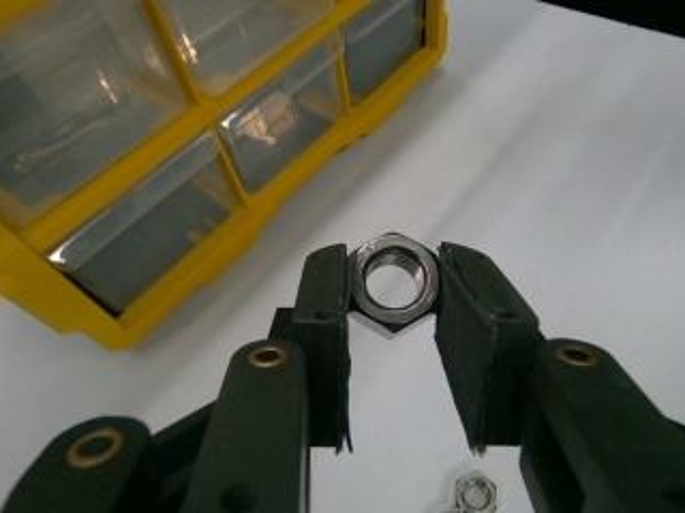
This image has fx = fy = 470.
The surface at <61, 349> further away than the surface at <309, 347>?
a. Yes b. No

a

For the surface at <251, 415> and the surface at <238, 340>, which is farther from the camera?
a. the surface at <251, 415> b. the surface at <238, 340>

b

Find the distance between the surface at <609, 259> and the camera.
a. 0.32 metres b. 0.08 metres c. 0.62 metres d. 0.16 metres

a

The surface at <16, 180> is it farther from camera than the surface at <315, 24>?
a. Yes b. No

b

How distant is the surface at <16, 180> from the surface at <309, 347>?
a. 0.21 metres b. 0.02 metres c. 0.10 metres d. 0.05 metres

a

